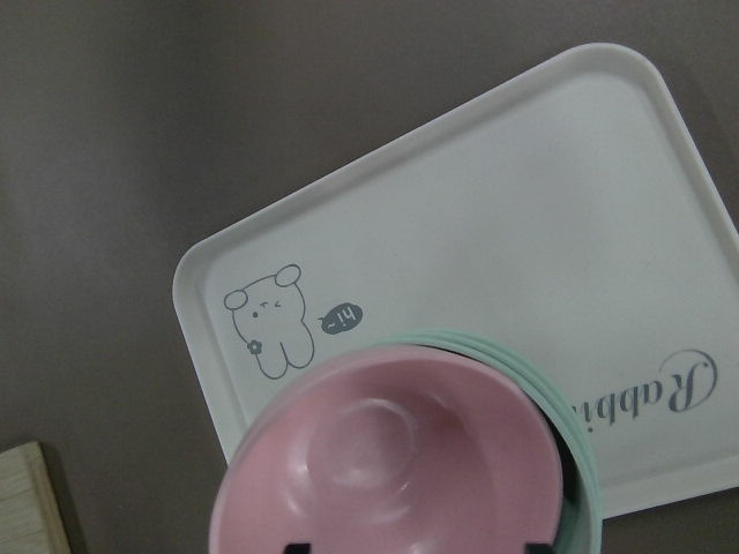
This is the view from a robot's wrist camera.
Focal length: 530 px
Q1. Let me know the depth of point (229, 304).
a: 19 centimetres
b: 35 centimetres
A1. b

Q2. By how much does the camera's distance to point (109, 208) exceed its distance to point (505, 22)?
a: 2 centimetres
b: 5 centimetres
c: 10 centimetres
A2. c

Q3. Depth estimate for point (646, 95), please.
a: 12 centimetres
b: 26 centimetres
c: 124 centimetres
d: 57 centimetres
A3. b

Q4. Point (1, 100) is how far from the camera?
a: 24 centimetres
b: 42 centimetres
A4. b

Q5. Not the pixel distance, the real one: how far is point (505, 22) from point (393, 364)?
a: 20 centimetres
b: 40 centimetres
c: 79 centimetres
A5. a

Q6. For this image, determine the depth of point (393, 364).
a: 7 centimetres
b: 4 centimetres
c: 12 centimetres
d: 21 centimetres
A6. d

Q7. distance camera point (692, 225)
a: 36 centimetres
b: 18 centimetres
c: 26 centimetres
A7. c

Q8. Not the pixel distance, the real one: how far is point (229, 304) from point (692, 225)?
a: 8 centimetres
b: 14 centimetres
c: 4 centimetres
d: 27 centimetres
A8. d

